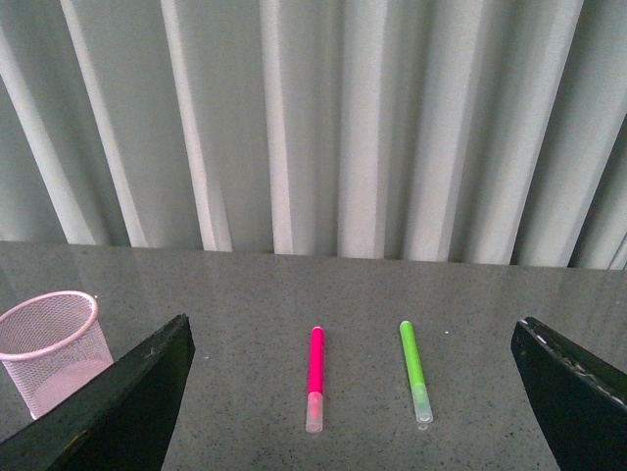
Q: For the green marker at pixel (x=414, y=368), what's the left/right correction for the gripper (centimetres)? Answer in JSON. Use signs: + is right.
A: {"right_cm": 10.2}
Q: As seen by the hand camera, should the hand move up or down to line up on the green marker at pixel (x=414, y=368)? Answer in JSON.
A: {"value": "down"}
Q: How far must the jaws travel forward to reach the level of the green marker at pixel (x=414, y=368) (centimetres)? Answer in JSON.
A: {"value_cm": 22.3}
